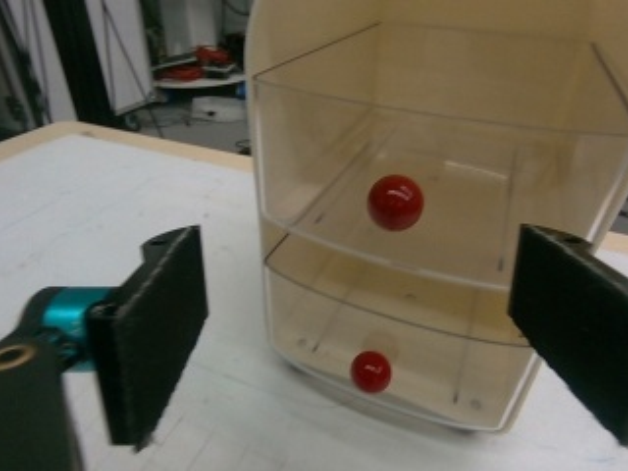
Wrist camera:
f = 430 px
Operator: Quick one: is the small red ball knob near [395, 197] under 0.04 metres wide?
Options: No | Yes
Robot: Yes
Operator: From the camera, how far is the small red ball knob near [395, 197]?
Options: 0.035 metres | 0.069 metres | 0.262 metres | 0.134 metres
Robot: 0.134 metres
